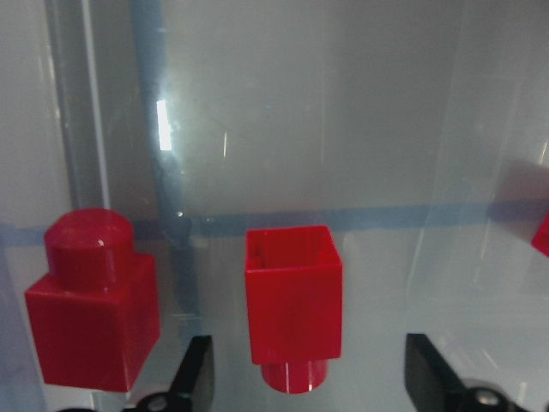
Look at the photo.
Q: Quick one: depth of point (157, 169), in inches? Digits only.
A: 6
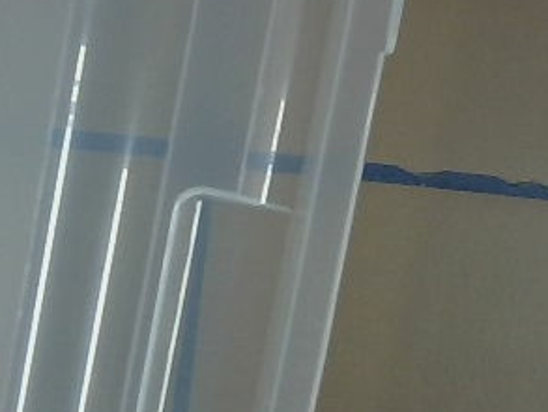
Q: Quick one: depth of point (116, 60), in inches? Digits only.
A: 17
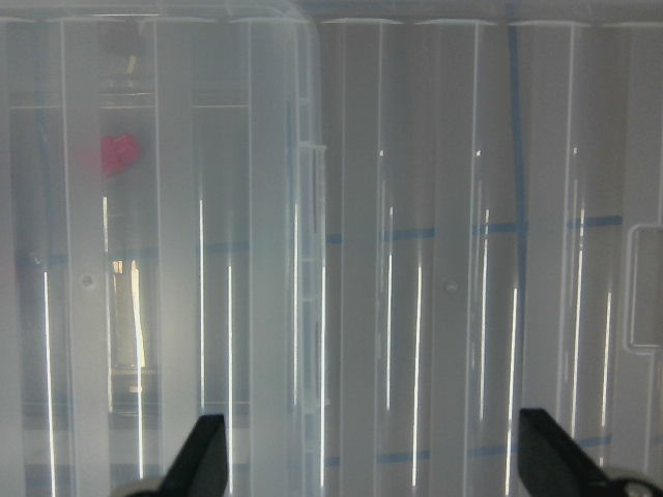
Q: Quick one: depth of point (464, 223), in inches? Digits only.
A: 13
